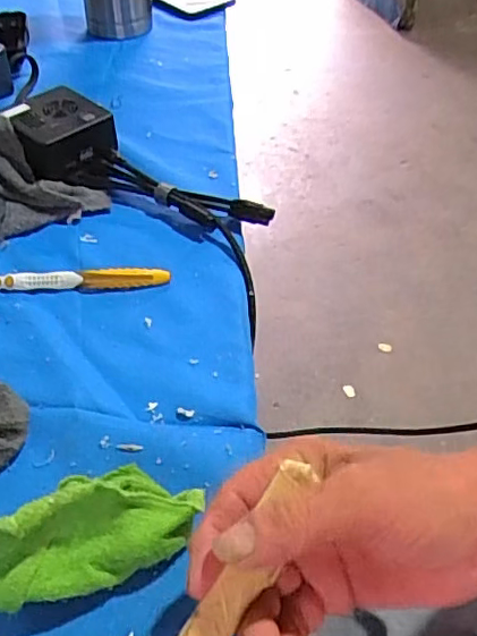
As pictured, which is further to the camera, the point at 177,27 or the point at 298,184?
the point at 298,184

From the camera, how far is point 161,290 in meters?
0.453

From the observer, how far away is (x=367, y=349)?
4.082 feet

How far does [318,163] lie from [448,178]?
31.1 centimetres

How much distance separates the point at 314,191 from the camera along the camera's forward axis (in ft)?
5.142

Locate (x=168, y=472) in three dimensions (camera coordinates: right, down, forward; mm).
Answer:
(-39, 84, 349)

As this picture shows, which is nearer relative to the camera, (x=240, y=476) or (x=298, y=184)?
(x=240, y=476)

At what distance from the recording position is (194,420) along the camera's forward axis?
376 millimetres

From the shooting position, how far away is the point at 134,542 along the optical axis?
11.88 inches

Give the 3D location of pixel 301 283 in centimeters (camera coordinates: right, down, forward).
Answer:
(13.1, -7.1, 136.4)

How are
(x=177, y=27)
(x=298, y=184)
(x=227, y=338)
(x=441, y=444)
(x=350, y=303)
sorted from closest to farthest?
(x=227, y=338), (x=177, y=27), (x=441, y=444), (x=350, y=303), (x=298, y=184)

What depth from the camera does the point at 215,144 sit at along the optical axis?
580 millimetres

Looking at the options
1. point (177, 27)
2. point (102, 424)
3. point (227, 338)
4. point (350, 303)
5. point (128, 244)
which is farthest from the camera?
point (350, 303)

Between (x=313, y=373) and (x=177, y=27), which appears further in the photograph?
(x=313, y=373)

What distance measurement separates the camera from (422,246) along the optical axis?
4.784 ft

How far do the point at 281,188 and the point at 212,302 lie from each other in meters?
1.165

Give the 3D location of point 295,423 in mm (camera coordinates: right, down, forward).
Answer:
(97, 184, 1135)

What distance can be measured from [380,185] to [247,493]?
1408 mm

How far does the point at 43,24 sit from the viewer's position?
775 millimetres

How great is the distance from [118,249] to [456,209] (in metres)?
1.227

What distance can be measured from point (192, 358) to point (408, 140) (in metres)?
1.448

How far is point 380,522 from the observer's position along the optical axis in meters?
0.248

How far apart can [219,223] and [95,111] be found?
0.148m
